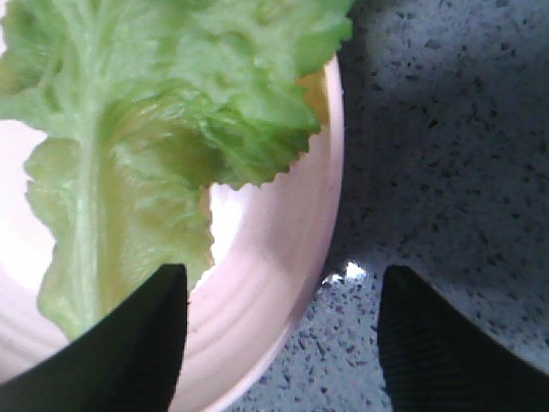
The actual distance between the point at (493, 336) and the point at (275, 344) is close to 2.5 inches.
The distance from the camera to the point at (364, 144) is 5.7 inches.
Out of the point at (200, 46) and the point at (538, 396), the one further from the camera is the point at (200, 46).
